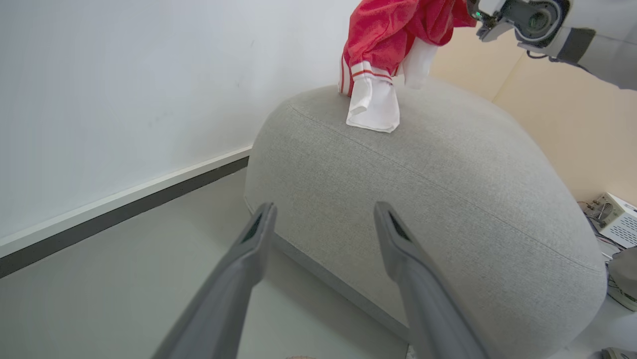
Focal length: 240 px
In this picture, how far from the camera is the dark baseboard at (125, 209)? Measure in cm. ~47.7 cm
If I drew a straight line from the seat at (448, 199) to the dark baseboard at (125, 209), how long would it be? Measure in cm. ~58.3 cm
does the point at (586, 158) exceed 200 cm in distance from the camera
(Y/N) N
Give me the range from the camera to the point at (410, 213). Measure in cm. ~31.6 cm
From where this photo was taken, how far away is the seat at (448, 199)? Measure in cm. ~30.6 cm
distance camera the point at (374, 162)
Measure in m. ~0.332 m
